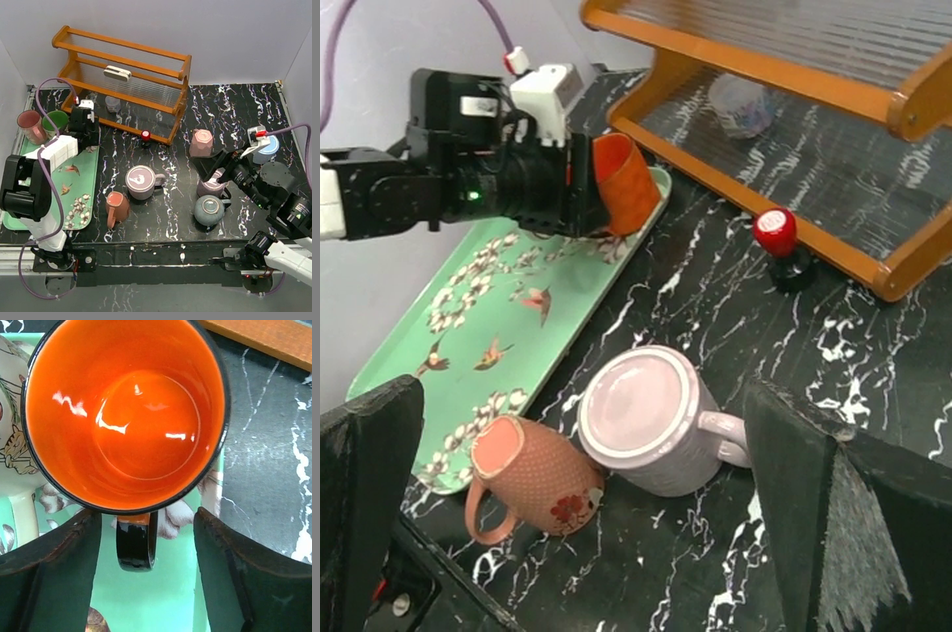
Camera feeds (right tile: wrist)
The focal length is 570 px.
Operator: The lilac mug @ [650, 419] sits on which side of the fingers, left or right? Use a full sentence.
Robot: In the photo, the lilac mug @ [650, 419] is found to the right of the gripper.
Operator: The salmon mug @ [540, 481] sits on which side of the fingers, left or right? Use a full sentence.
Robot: In the photo, the salmon mug @ [540, 481] is found to the left of the gripper.
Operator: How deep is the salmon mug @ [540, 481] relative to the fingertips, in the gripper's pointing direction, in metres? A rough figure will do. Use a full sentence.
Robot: Looking down the gripper's axis, the fingertips are behind the salmon mug @ [540, 481] by 0.11 metres.
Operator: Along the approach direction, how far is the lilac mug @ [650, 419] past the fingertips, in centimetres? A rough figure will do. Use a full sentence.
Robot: Measured along the approach axis, the fingertips are short of the lilac mug @ [650, 419] by 13 centimetres.
